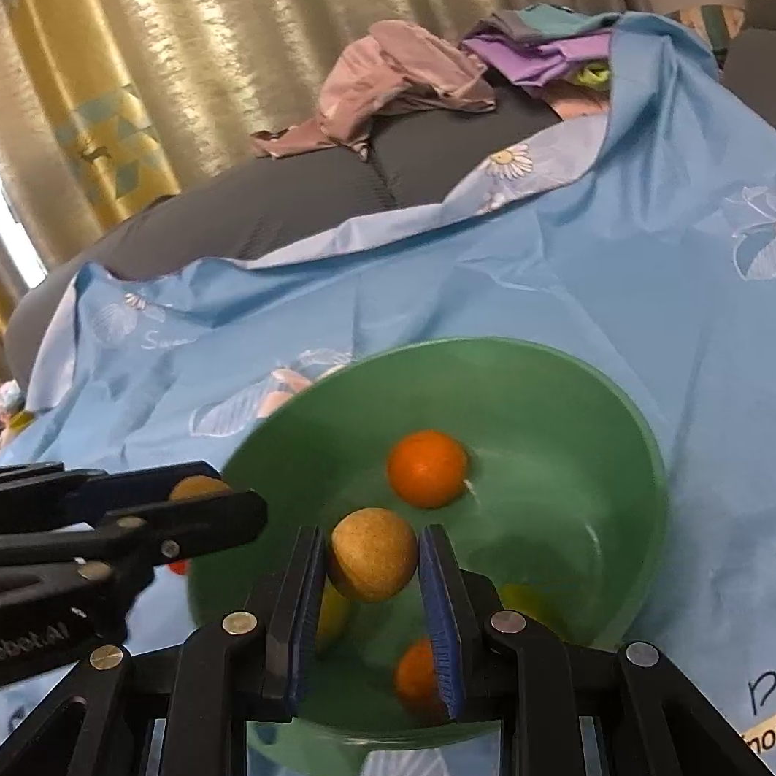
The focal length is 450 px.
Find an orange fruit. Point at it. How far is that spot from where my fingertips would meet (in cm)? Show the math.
Where the fingertips would meet: at (375, 546), depth ~ 12.9 cm
Orange fruit: at (429, 463), depth ~ 24.1 cm
Forward = object depth - fingertip depth = 24.1 - 12.9 = 11.2 cm
Right of the fingertips ~ 3.0 cm
Down from the fingertips ~ -1.4 cm
Total distance = sqrt(forward**2 + right**2 + down**2) = sqrt(11.2**2 + 3.0**2 + (-1.4)**2) = 11.7 cm
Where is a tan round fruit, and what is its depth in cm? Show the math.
Pixel: (372, 542)
Edges: (373, 508), (373, 601)
Span in the image = 601 - 508 = 93 px
True span ~ 2.5 cm
Depth = focal length * true span / span in the image = 450 * 2.5 / 93 = 12.1 cm
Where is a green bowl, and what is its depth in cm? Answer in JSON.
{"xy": [563, 509], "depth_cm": 21.7}
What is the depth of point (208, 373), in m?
0.494
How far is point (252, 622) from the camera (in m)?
0.078
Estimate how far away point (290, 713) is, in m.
0.066
